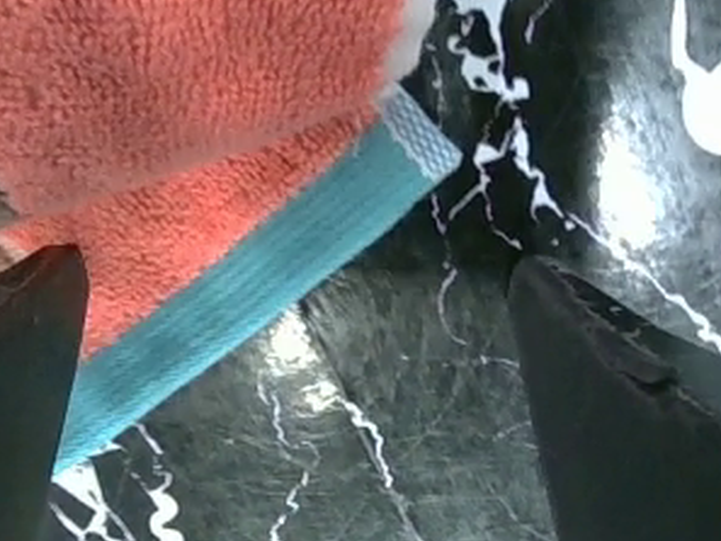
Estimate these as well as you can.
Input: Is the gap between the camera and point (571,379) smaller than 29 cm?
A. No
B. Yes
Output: B
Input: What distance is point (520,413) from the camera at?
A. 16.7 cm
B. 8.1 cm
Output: A
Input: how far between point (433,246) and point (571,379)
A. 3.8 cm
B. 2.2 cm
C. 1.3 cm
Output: A
